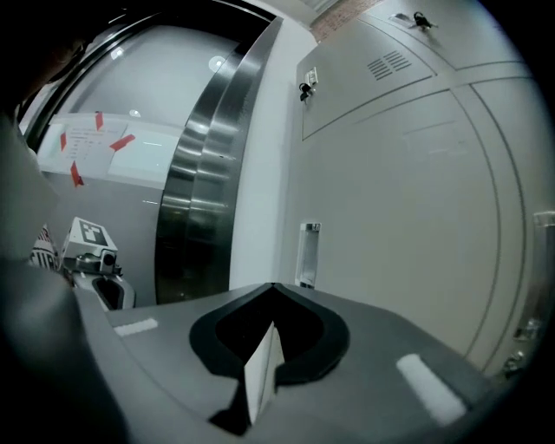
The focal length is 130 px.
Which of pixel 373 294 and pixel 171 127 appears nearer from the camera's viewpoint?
pixel 373 294

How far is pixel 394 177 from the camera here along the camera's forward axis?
0.374ft

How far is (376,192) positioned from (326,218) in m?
0.078

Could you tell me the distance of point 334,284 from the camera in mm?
160

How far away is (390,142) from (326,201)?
118 millimetres

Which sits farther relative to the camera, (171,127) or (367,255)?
(171,127)

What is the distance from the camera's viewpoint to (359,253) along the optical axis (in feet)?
0.461

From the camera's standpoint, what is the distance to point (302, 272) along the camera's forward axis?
8.28 inches

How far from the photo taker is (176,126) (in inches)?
12.90

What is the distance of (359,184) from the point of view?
0.150 metres

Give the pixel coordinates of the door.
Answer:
(408, 217)

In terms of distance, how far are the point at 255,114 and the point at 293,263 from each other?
34.6 centimetres

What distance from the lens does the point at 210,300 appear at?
6.8 centimetres

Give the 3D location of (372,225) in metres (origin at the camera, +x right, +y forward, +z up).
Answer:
(0.109, 0.132, -0.007)

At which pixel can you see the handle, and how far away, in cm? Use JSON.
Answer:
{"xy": [308, 254], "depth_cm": 20.7}

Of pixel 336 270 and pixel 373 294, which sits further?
pixel 336 270

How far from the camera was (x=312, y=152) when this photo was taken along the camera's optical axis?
226 mm

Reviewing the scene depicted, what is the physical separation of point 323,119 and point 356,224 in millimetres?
207

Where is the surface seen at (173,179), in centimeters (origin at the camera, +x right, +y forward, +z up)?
(-30.7, 31.6, 12.0)
